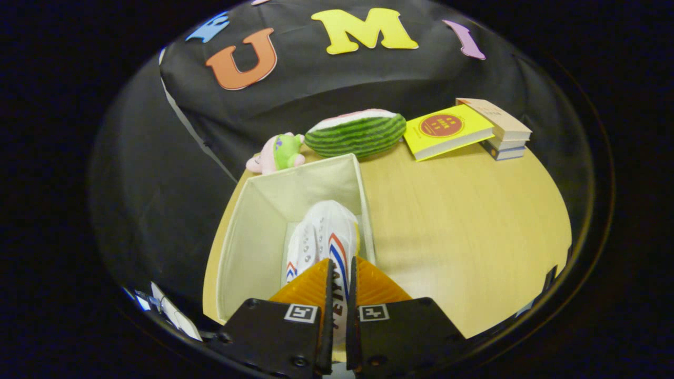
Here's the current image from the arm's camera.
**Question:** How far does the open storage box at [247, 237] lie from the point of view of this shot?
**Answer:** approximately 20.2 cm

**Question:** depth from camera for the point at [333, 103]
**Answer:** approximately 57.9 cm

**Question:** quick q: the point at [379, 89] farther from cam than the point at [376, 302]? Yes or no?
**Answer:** yes

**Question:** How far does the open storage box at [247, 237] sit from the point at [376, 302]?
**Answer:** approximately 19.9 cm

